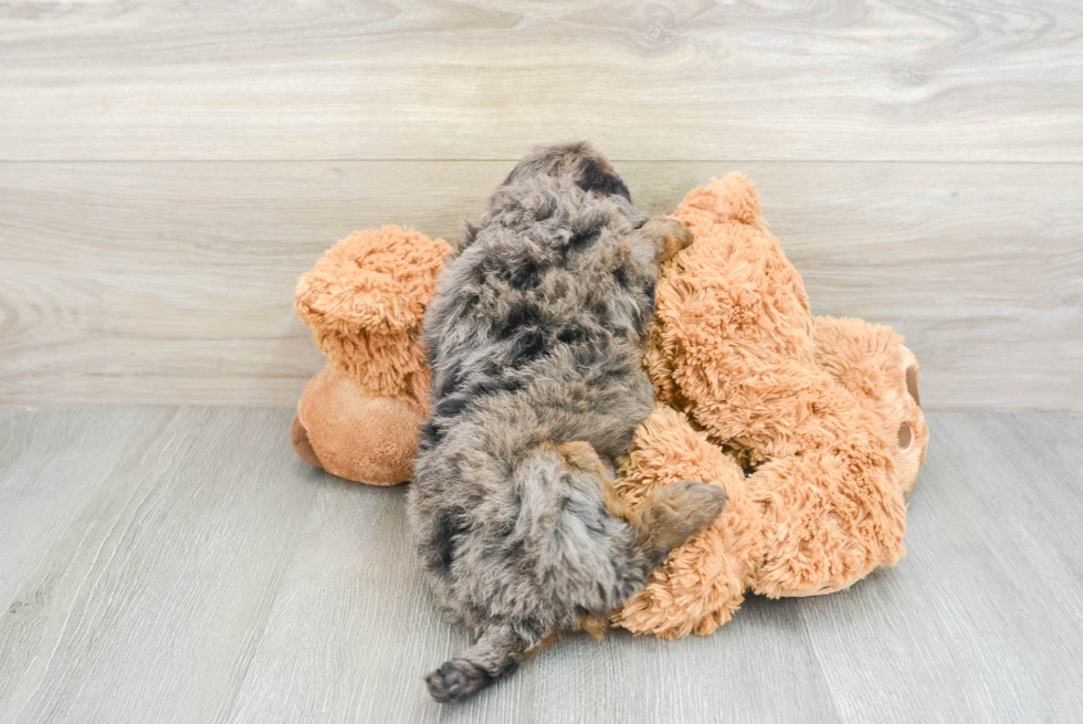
- Does the stuffed animal near column 707, row 421 surpass 20 inches in width?
(A) Yes (B) No
- B
- So how long's the stuffed animal near column 707, row 421?
(A) 25.8 inches (B) 13.8 inches
- B
